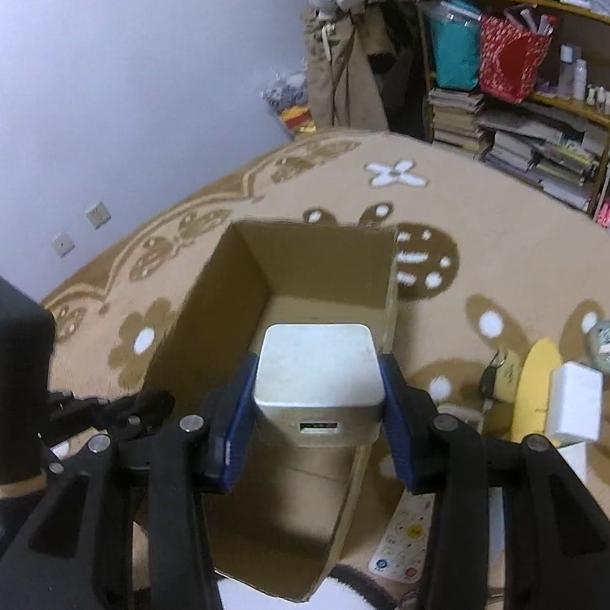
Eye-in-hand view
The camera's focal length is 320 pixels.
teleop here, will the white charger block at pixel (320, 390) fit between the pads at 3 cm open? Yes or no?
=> No
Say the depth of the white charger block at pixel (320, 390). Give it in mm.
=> 100
